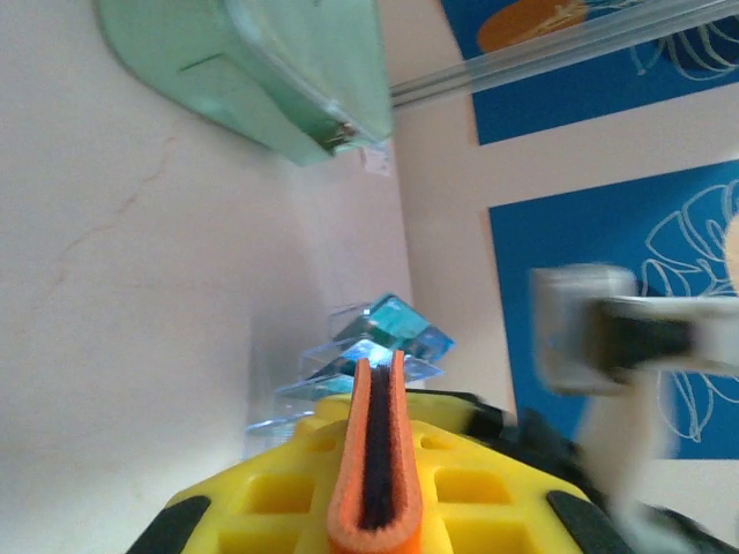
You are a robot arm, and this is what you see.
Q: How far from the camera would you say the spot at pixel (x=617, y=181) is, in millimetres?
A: I'd say 701 mm.
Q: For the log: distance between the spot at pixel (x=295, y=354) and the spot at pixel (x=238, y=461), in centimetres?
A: I'd say 10.4 cm.
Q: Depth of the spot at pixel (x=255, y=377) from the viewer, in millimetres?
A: 341 mm from the camera.
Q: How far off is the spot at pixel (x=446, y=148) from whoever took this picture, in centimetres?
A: 80.4 cm from the camera.
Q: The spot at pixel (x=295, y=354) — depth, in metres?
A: That's 0.392 m.
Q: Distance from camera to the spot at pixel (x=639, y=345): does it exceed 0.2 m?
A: No.
